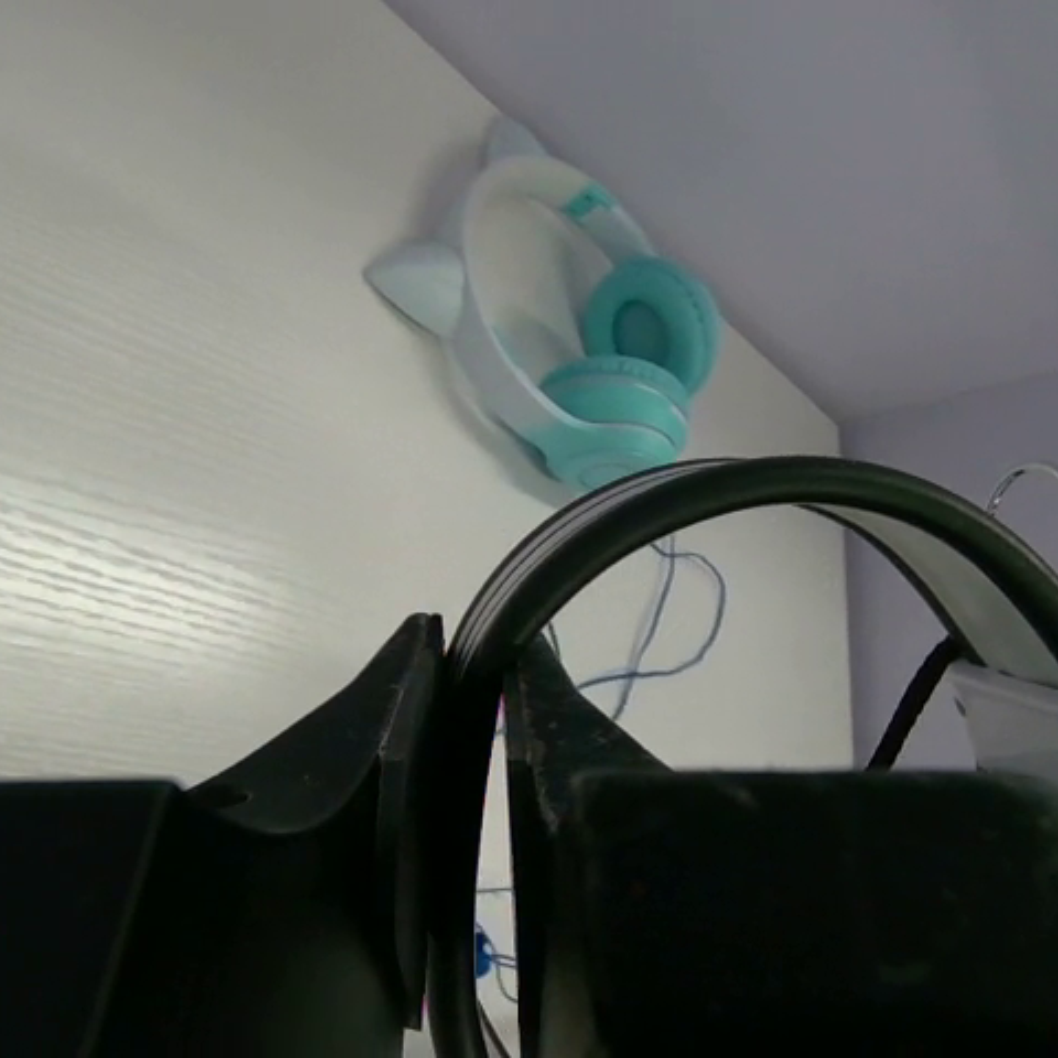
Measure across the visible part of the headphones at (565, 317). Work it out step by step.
True size ≈ 16.7 cm
Edges: (456, 208), (687, 439)
Size in the image = √((687 − 456)² + (439 − 208)²) = 327 px
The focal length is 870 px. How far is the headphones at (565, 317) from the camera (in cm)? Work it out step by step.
Depth = focal length × true size / size in the image = 870 × 16.7 / 327 = 44.4 cm
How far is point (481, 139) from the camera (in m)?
0.486
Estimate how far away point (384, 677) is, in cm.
11.2
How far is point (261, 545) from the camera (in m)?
0.339
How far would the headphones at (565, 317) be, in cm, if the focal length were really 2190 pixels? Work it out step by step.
Depth = focal length × true size / size in the image = 2190 × 16.7 / 327 = 111.8 cm
